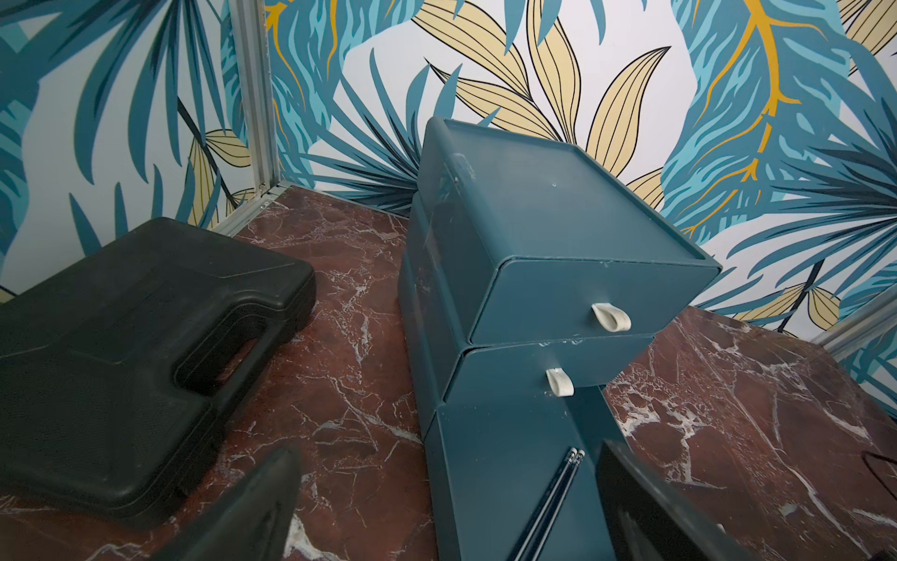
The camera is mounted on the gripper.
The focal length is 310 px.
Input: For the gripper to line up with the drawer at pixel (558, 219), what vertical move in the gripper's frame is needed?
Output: up 0.024 m
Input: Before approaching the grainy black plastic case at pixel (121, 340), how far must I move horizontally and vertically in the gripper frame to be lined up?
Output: left 0.255 m and down 0.062 m
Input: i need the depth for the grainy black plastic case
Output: approx. 0.245 m
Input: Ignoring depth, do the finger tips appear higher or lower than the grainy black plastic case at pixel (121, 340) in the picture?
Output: lower
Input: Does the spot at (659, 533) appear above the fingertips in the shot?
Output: no
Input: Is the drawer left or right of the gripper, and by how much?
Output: right 0.077 m
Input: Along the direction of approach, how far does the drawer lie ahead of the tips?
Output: approx. 0.150 m
